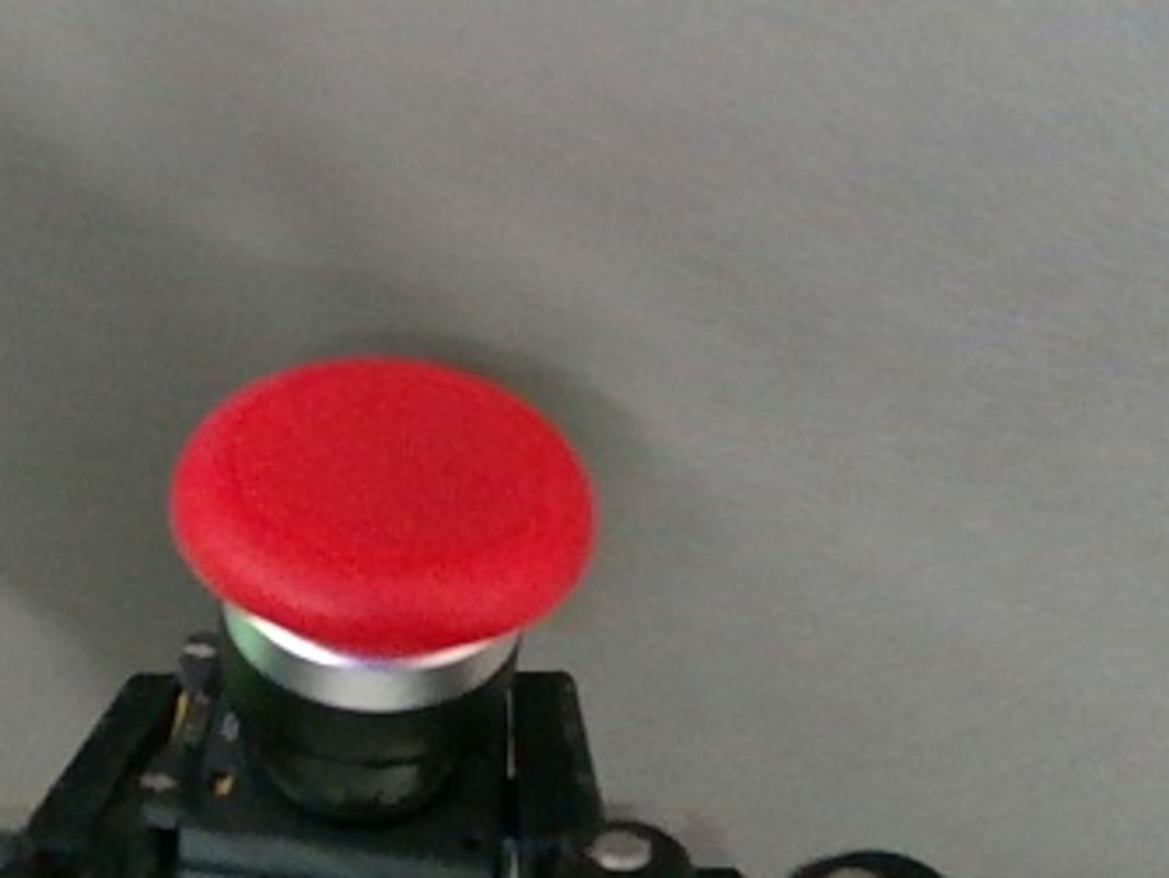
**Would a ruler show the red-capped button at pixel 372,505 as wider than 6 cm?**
Nope

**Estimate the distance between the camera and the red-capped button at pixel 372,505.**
12.2 cm

